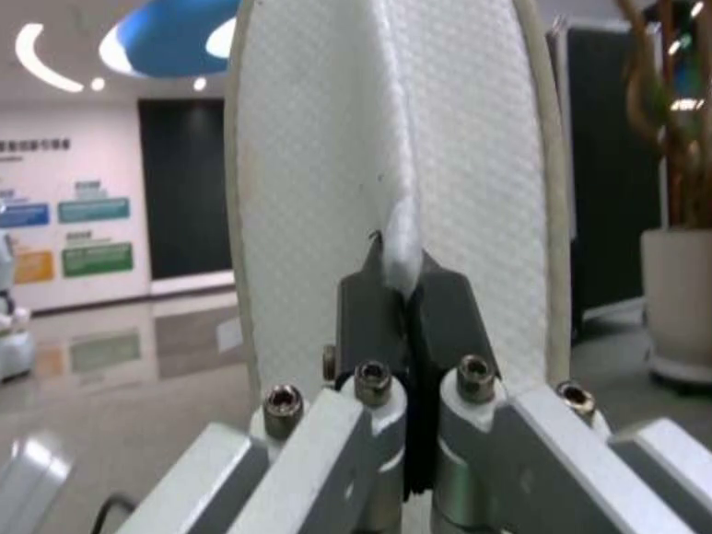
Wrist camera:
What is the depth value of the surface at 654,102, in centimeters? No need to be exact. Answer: 178 cm.
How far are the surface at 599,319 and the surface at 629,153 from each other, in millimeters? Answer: 783 mm.
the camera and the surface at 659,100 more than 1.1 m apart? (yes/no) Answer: Yes.
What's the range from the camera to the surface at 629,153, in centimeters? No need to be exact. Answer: 246 cm.
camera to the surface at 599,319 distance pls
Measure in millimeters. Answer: 2752 mm.
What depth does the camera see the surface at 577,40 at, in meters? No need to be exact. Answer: 2.32 m.
